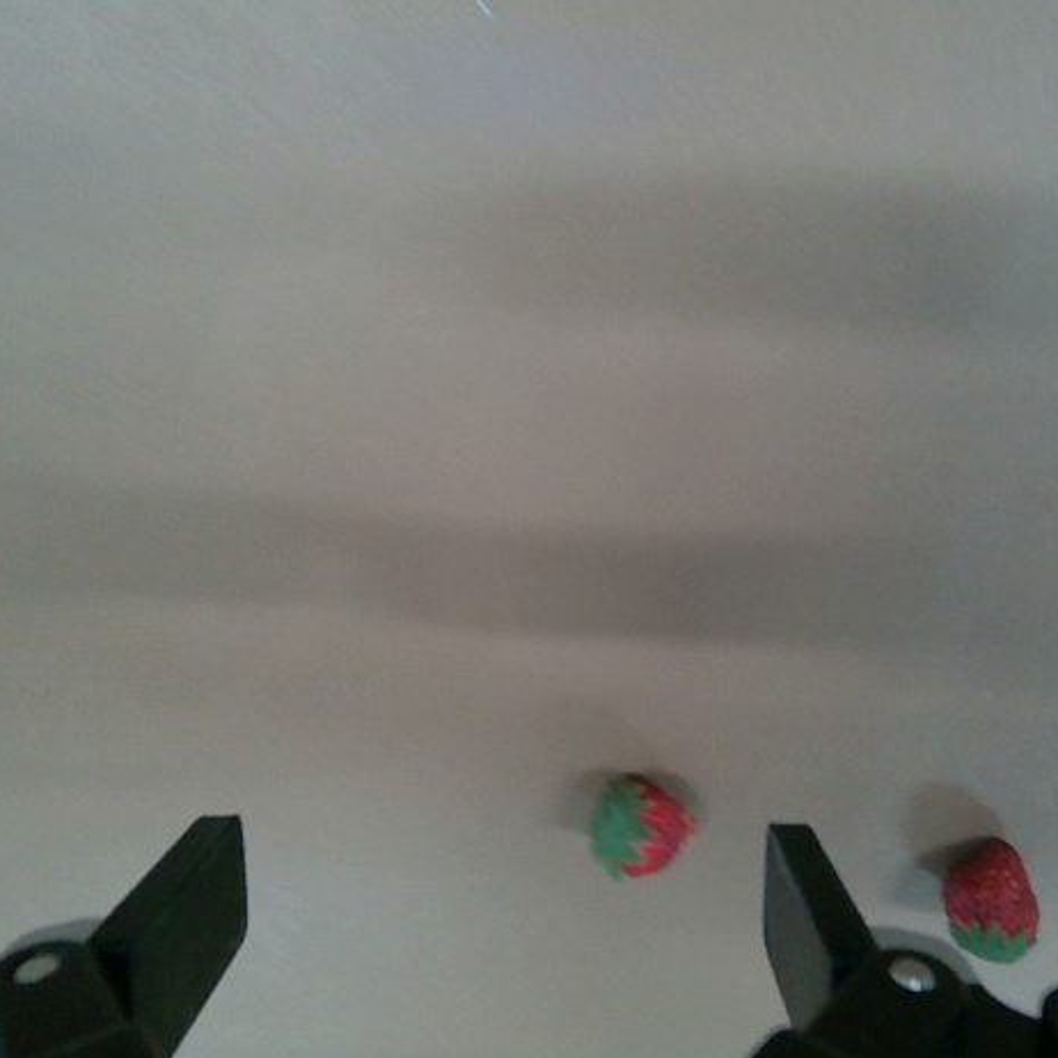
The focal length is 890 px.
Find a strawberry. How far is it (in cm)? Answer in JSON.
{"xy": [990, 903], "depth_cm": 30.4}
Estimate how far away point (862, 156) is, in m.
0.22
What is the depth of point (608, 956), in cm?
34.6
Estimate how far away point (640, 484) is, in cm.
26.2
